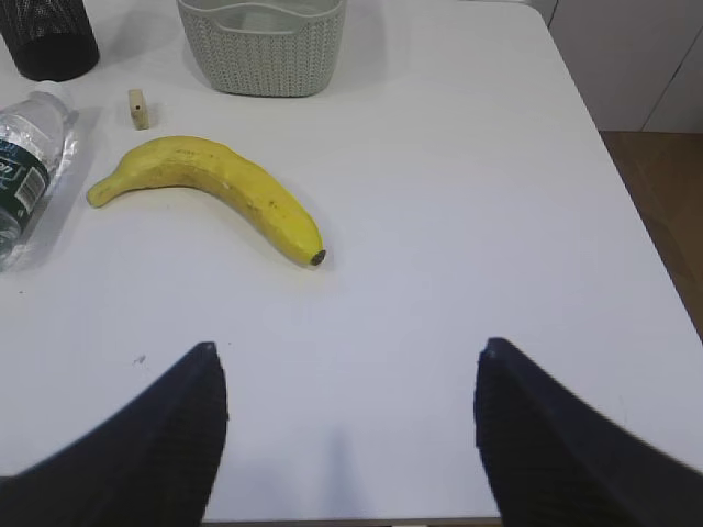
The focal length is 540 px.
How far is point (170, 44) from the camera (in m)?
0.584
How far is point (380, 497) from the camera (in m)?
0.308
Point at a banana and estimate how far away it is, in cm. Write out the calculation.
Position in the image: (199, 164)
Edge pixels: (119, 164), (311, 217)
Size in the image = sqrt((311 - 119)^2 + (217 - 164)^2) = 199 px
Physical size: about 16.2 cm
Distance = focal length * physical size / size in the image = 540 * 16.2 / 199 = 44.0 cm
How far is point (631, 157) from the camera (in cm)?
157.7
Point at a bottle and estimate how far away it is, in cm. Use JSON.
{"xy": [33, 125], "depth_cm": 41.9}
